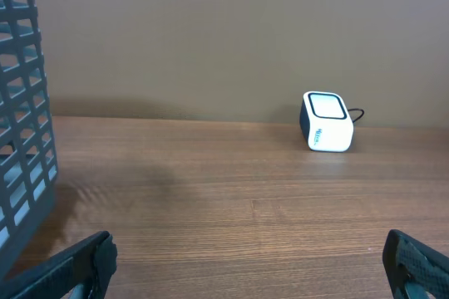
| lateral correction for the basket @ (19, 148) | left |
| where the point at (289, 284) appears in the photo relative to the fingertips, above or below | below |
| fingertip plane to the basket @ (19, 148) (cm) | 15.1 |
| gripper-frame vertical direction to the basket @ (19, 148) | down |
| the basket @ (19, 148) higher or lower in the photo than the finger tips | higher |
